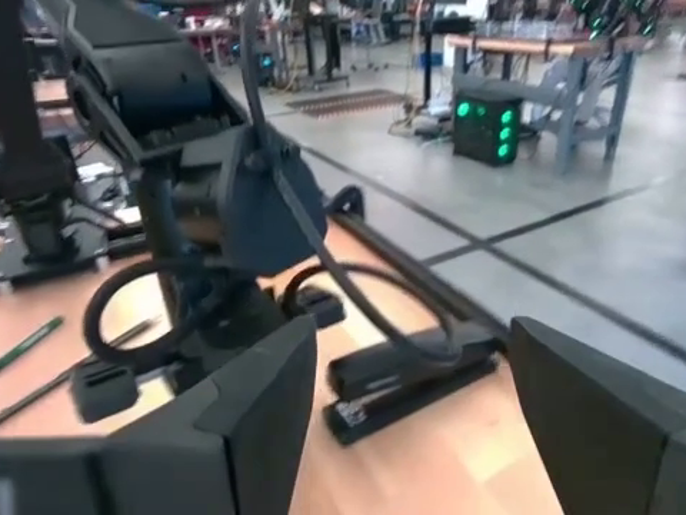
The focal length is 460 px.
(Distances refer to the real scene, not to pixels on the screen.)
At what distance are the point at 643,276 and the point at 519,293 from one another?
1.996 feet

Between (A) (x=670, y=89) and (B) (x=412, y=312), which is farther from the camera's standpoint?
(A) (x=670, y=89)

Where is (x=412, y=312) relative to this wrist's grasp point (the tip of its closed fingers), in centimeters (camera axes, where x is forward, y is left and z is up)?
(38.3, -5.5, -4.0)

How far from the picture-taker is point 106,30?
27.4 centimetres

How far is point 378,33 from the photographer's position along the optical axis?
20.108ft

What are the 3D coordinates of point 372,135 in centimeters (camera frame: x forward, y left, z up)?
(451.7, -29.3, 119.2)

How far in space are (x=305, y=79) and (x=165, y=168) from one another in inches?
244.95

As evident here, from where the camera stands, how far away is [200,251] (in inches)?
10.42

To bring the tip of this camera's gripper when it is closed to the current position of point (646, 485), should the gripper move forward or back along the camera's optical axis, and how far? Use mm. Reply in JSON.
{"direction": "back", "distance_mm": 49}

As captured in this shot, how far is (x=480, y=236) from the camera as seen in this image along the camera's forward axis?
2483 mm

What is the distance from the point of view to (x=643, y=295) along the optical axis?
190.0 centimetres

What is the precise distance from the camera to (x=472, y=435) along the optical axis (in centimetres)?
34.6

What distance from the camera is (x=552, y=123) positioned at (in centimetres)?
345.6

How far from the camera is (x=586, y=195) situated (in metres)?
2.90

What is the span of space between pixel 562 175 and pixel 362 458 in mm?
3374

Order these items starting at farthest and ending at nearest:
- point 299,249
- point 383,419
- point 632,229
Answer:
point 632,229 → point 383,419 → point 299,249

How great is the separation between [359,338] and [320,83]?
6187 mm

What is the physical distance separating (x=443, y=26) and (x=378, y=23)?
2405 millimetres

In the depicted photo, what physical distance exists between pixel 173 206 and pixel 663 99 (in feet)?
18.84

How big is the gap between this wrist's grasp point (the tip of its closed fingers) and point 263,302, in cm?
20.6

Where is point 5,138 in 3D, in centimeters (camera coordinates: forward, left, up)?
(50.0, 34.6, 12.3)

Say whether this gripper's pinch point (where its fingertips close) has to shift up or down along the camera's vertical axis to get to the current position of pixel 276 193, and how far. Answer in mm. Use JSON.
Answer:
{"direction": "up", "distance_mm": 51}

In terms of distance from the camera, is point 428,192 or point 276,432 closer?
point 276,432

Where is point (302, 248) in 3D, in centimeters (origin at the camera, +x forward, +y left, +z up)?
(25.7, 2.2, 0.5)

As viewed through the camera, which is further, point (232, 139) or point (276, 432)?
point (232, 139)

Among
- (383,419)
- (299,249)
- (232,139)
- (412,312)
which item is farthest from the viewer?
(412,312)

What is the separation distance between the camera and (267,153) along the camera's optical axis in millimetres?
236
